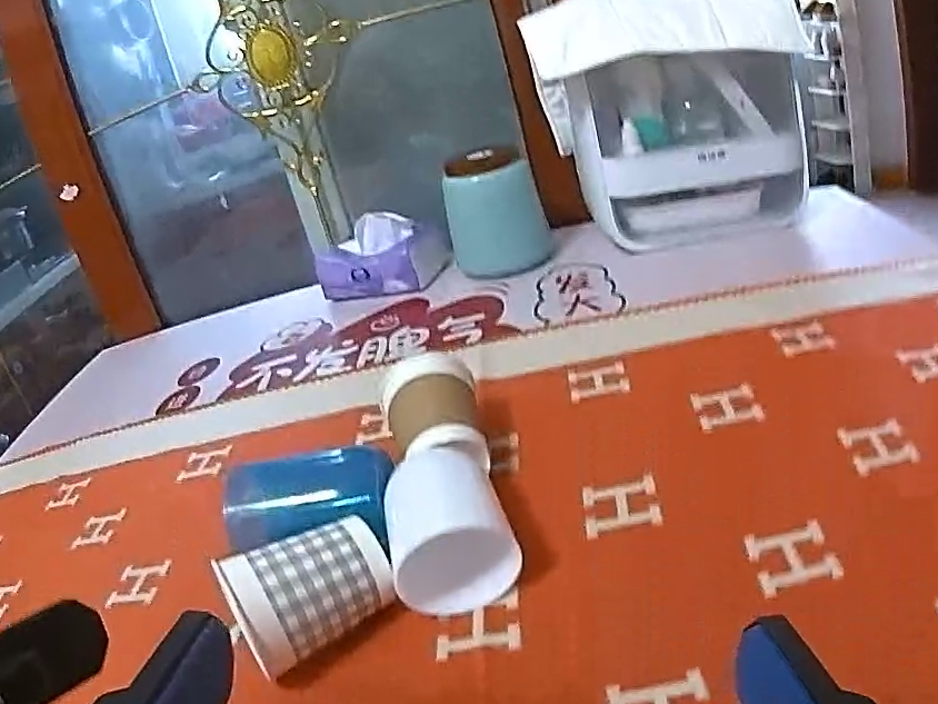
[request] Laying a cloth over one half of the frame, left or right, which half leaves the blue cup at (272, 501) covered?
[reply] left
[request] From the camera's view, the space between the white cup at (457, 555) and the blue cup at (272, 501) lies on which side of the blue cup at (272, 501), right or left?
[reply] right
